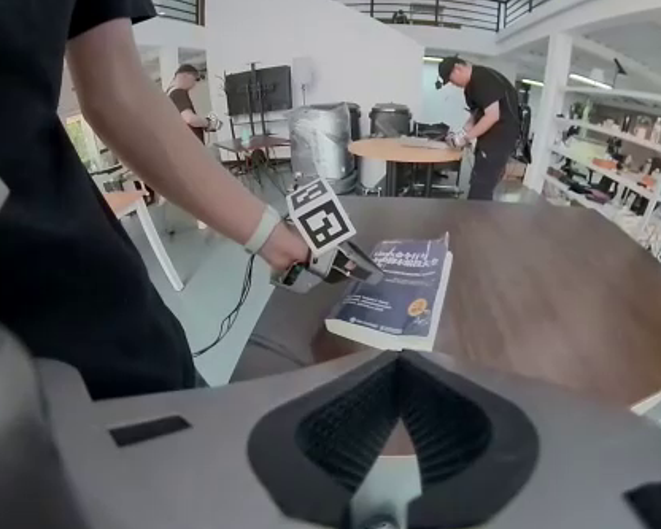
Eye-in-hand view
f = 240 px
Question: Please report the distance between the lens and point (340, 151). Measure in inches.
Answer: 103.7 inches.

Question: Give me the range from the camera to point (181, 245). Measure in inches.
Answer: 91.8 inches.

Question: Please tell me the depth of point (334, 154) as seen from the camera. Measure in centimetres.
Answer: 263.3 centimetres.

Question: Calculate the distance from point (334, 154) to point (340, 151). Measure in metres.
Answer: 0.086 metres.

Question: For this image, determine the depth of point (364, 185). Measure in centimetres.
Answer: 274.7 centimetres.

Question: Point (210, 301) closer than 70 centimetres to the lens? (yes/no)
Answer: No.

